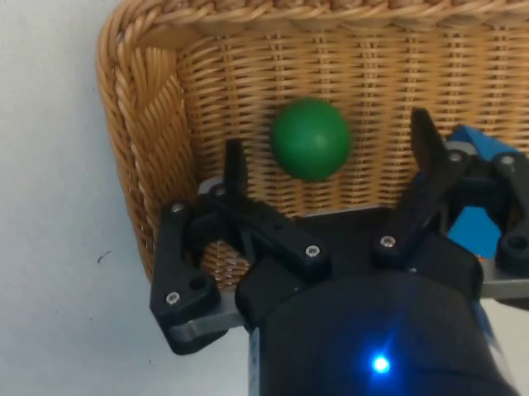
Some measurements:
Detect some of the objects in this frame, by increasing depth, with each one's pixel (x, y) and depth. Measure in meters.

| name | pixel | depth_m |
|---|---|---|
| green ball | [311, 137] | 0.264 |
| wicker basket | [178, 79] | 0.271 |

